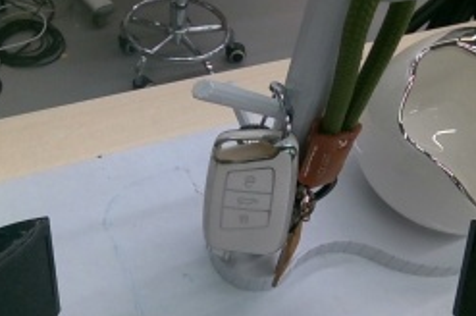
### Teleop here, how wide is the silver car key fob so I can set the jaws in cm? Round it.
About 4 cm.

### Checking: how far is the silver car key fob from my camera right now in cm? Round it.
Estimated at 18 cm.

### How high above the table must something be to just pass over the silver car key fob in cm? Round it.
It reaches 13 cm.

